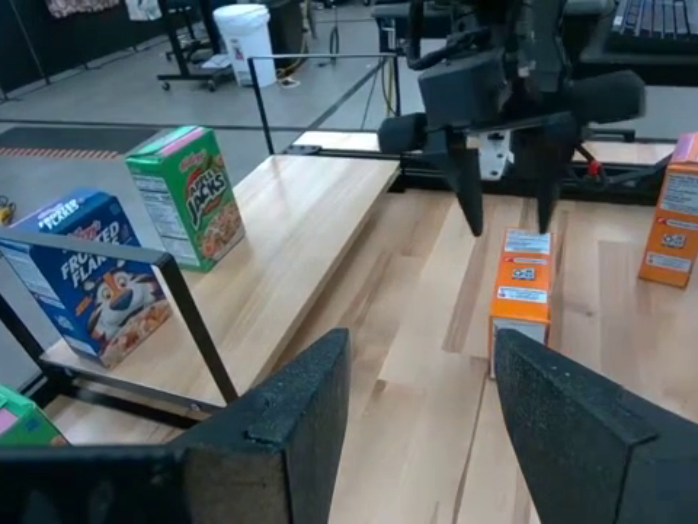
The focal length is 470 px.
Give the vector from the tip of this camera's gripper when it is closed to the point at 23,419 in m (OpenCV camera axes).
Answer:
(-0.190, 0.064, 0.151)

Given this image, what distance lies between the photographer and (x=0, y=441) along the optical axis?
252 mm

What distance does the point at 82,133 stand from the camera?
11.911ft

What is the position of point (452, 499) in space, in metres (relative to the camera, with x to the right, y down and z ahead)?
(0.069, 0.157, 0.304)

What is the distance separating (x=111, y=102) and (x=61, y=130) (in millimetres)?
572

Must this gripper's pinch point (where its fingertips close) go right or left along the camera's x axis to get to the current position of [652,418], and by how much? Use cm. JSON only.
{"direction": "right", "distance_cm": 2.4}

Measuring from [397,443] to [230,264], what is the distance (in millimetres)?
245

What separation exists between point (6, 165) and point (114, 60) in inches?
101.72

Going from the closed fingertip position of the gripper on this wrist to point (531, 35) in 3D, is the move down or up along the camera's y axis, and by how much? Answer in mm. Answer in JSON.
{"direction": "up", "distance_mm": 165}

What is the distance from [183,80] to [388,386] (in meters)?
4.656

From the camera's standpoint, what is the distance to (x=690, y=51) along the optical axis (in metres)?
0.759

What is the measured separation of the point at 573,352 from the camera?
1.256ft

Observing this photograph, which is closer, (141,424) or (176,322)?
(141,424)

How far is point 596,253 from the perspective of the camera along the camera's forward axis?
0.481 m

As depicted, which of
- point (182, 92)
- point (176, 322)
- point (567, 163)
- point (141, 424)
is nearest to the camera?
point (567, 163)

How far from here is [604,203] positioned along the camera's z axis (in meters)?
0.553

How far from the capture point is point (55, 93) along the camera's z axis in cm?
458.5

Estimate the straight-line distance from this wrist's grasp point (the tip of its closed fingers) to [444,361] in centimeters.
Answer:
30.3

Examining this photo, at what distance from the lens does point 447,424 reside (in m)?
0.349

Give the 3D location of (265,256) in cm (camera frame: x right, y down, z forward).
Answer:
(-8.3, -0.5, 48.3)

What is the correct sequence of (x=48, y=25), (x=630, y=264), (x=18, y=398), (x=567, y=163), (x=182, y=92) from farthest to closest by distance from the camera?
(x=48, y=25), (x=182, y=92), (x=630, y=264), (x=567, y=163), (x=18, y=398)

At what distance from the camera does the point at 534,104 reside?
313 millimetres

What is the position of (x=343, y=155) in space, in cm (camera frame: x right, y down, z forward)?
(-0.6, -16.2, 72.0)

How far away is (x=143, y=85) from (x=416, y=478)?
16.121 feet

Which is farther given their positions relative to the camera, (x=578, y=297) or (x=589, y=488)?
(x=578, y=297)

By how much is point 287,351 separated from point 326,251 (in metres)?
0.107

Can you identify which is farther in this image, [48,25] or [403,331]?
[48,25]
